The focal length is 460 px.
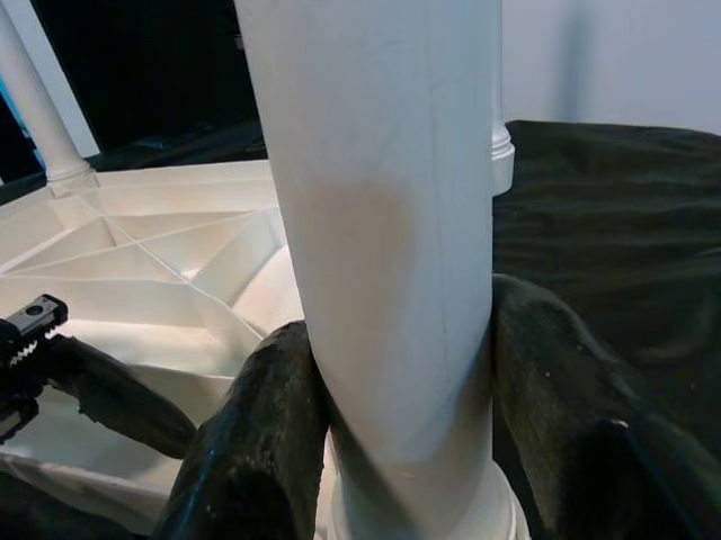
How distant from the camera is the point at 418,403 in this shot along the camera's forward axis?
0.07m

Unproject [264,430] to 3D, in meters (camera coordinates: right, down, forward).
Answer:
(-0.013, 0.023, 0.062)

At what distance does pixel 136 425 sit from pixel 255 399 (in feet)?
0.53

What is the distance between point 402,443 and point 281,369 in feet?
0.08

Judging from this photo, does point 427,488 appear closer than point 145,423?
Yes

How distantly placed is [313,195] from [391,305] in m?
0.02

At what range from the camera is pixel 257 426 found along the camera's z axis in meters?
0.06

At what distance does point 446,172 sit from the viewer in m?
0.06

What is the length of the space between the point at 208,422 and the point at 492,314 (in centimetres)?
4.8

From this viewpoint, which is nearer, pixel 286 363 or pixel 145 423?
pixel 286 363

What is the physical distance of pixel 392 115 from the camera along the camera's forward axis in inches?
2.27

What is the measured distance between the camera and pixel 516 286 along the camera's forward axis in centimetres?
8.2

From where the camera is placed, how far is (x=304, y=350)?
7.6 centimetres

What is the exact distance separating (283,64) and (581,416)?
5.9cm

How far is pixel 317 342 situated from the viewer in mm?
75

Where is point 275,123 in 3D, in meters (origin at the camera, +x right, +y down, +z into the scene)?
(-0.012, -0.020, 0.064)

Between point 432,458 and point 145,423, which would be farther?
point 145,423

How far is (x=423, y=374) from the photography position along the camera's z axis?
0.232 ft

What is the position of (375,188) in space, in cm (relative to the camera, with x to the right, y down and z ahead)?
(0.2, -1.0, 6.0)

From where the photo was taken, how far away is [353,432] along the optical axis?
7.9 cm

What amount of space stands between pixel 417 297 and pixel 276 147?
2.9cm
